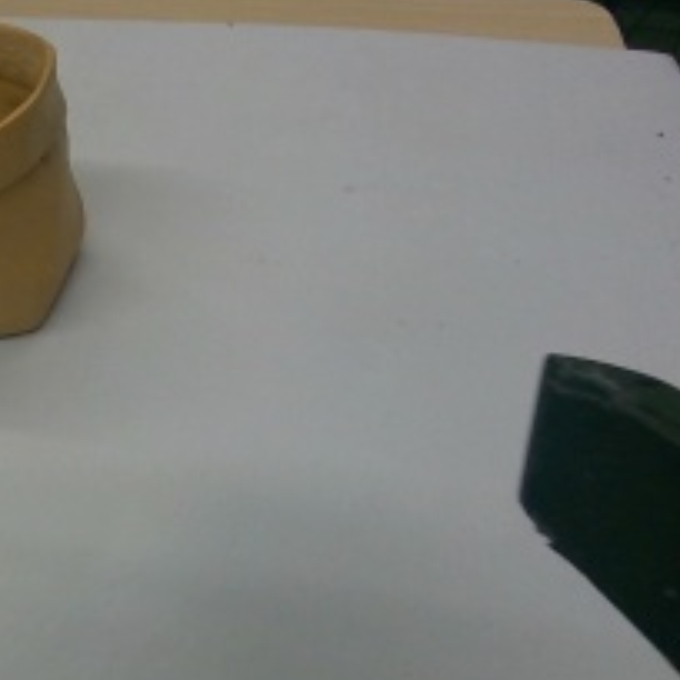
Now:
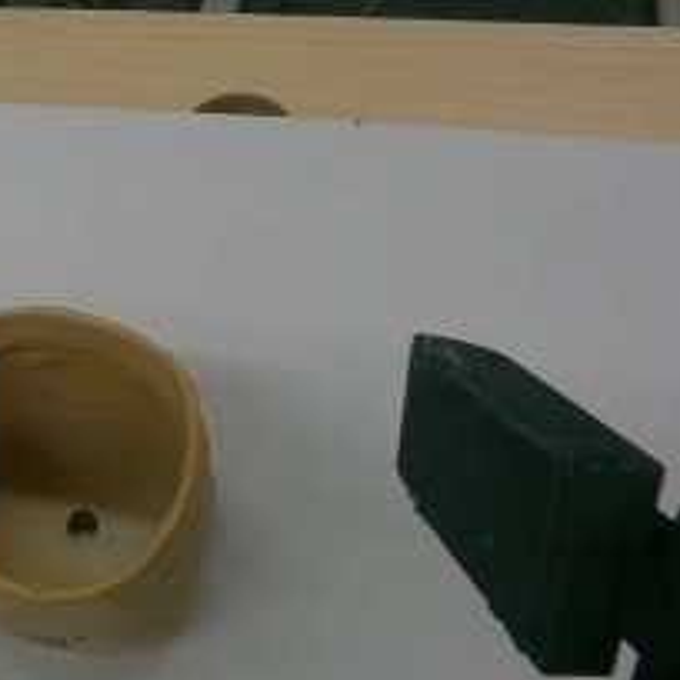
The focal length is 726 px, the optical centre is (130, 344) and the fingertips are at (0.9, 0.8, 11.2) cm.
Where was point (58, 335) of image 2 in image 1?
out of view
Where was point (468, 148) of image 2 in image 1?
[313, 41]
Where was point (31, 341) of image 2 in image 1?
out of view
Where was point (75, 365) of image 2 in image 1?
out of view
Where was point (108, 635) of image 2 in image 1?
out of view
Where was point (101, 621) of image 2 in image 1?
out of view
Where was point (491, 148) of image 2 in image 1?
[330, 41]
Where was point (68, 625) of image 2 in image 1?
out of view
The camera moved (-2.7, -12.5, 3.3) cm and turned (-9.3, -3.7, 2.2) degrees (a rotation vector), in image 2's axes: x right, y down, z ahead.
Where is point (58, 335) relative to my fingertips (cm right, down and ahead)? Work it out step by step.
Match in image 1: out of view, so can't triangulate
Estimated depth ≈ 18.2 cm
Right of the camera = (x − centre x) × depth / focal length = (58 − 130) × 18.2 / 726 = -1.8 cm
Down from the camera = (y − centre y) × depth / focal length = (335 − 344) × 18.2 / 726 = -0.2 cm
From the fingertips = (right, down, depth) − fingertips = (-1.8, -0.2, 18.2) − (0.9, 0.8, 11.2) = (-2.7, -1.0, 7.0) cm
Between the fingers? no
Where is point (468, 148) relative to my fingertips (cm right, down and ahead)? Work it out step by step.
Match in image 1: (313, 41)
Lens distortion: small
With the camera's turn undone = (313, 41) rotated by (9.3, 3.7, -2.2) degrees = (367, -125)
Parallax in y = -125 − 148 = -273 px
Pixels from centre = -125 − 344 = -469 px
Depth = (focal length × move down − pixels from centre × move ahead) / parallax = (726 × (-12.5) − (-469) × 3.3) / (-273) = (-9075 − (-1547.7)) / (-273) = -7527.3 / (-273) = 27.6 cm
Right of the camera = (x − centre x) × depth / focal length = (468 − 130) × 27.6 / 726 = 12.8 cm
Down from the camera = (y − centre y) × depth / focal length = (148 − 344) × 27.6 / 726 = -7.5 cm
From the fingertips = (right, down, depth) − fingertips = (12.8, -7.5, 27.6) − (0.9, 0.8, 11.2) = (11.9, -8.3, 16.4) cm
Between the fingers? no
